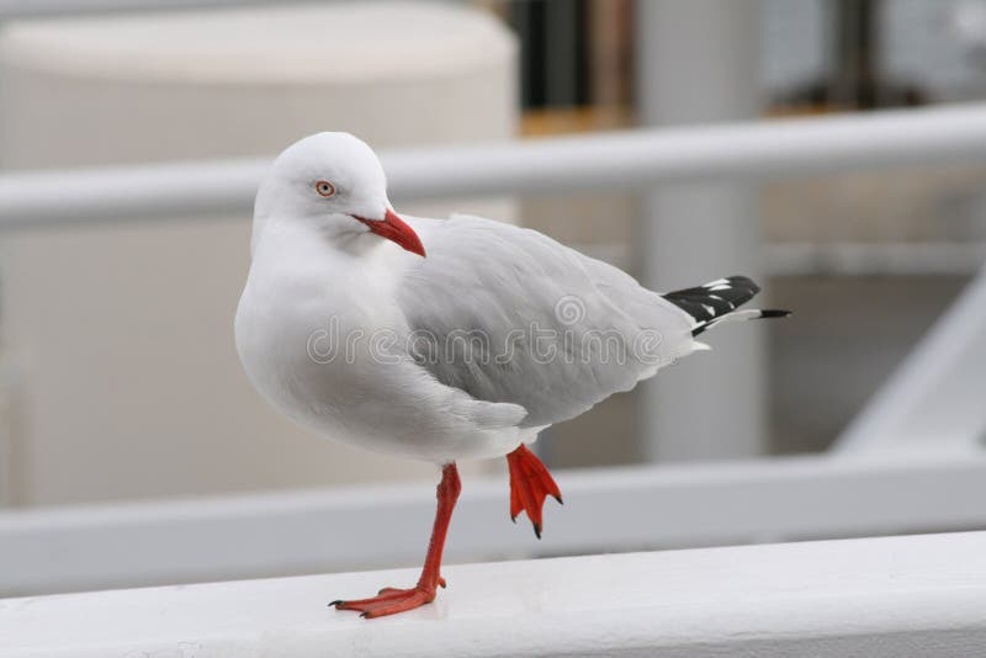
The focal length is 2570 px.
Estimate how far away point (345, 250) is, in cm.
116.6
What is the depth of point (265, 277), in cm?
115.5
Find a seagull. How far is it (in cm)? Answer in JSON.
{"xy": [441, 332], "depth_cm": 120.0}
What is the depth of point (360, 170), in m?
1.129
